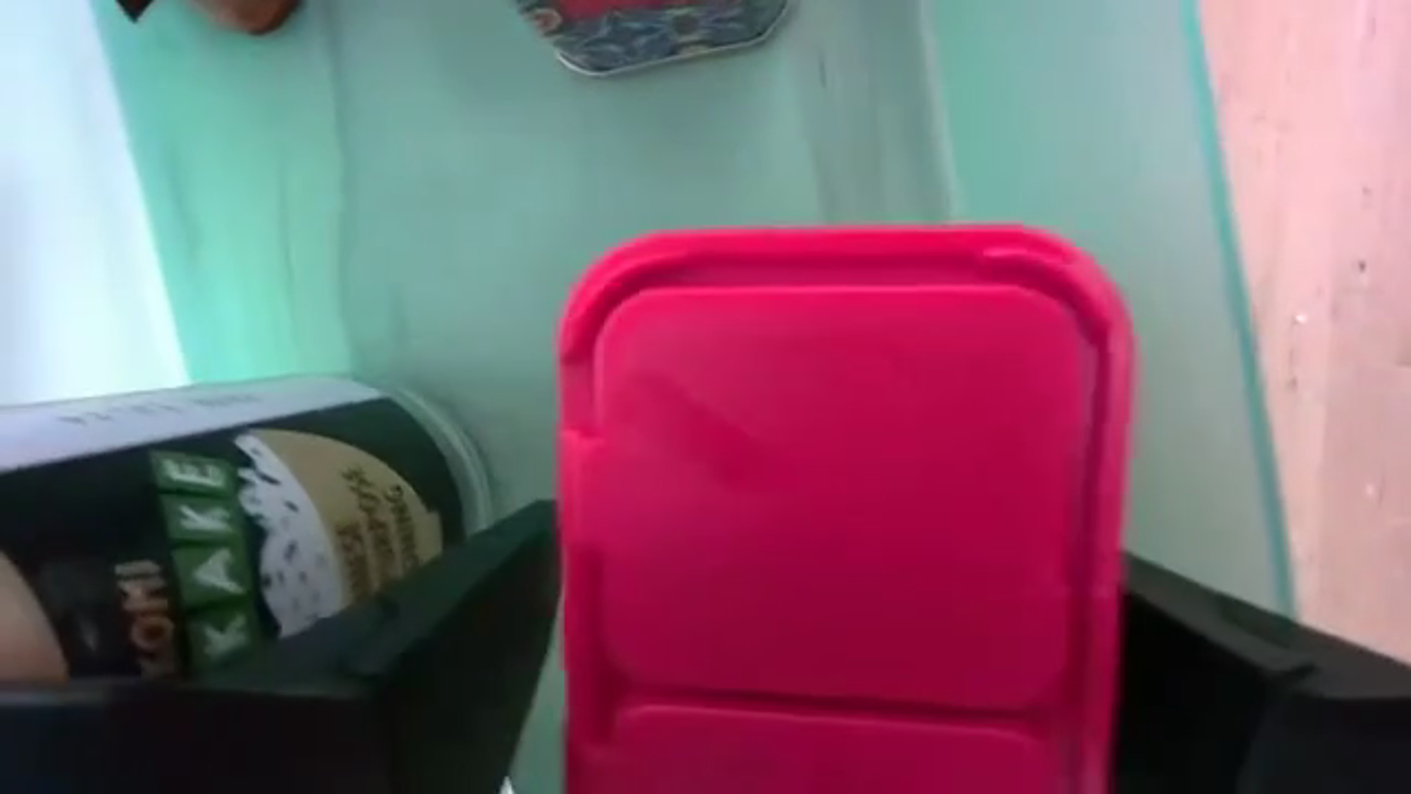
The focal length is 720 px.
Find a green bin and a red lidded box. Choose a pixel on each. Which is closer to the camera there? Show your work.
Green bin: pixel (728, 153), depth ~ 13.7 cm
Red lidded box: pixel (838, 442), depth ~ 7.2 cm
Depths: 7.2 < 13.7
Closer to the camera: red lidded box
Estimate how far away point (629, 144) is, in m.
0.139
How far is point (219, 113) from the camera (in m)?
0.151
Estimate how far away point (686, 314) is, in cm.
7.3
